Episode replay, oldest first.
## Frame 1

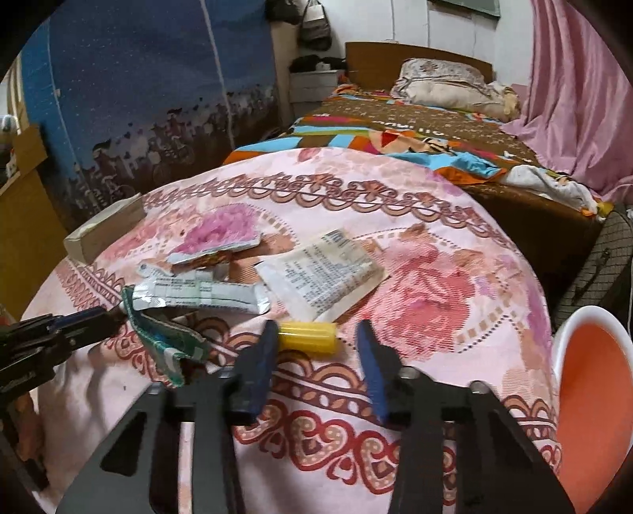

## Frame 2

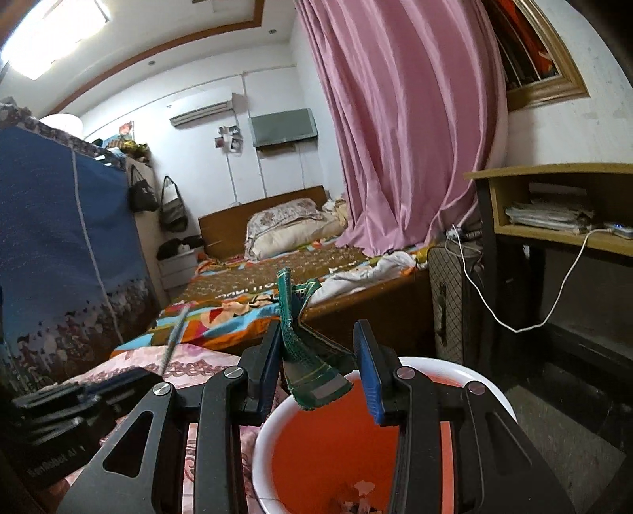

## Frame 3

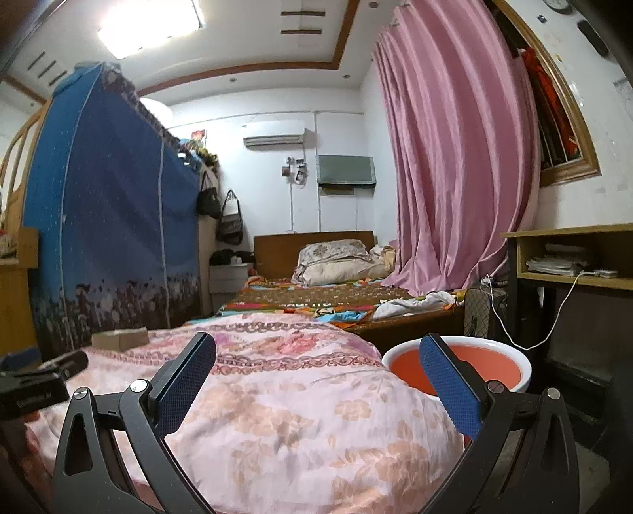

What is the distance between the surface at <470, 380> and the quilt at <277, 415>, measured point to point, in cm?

Approximately 19.5 cm.

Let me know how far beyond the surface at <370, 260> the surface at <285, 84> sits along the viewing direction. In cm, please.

Approximately 39.5 cm.

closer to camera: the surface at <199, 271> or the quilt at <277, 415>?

The quilt at <277, 415>.

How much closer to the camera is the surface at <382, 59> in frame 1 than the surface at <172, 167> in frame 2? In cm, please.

71.6 cm.

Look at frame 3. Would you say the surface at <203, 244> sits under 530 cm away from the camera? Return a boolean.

True

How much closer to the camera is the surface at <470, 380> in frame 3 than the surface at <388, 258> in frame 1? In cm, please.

9.1 cm.

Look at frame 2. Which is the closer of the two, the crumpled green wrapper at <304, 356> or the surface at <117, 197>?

The crumpled green wrapper at <304, 356>.

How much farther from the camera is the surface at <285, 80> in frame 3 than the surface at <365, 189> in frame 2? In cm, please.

129.0 cm.

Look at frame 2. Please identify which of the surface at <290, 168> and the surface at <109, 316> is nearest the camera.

The surface at <109, 316>.

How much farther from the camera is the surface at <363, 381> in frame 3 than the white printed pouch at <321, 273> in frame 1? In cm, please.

10.5 cm.

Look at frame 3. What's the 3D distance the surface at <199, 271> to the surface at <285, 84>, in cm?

Approximately 280.3 cm.

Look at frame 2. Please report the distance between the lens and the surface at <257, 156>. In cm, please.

Approximately 250.3 cm.

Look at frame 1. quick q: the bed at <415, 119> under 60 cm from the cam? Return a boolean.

False

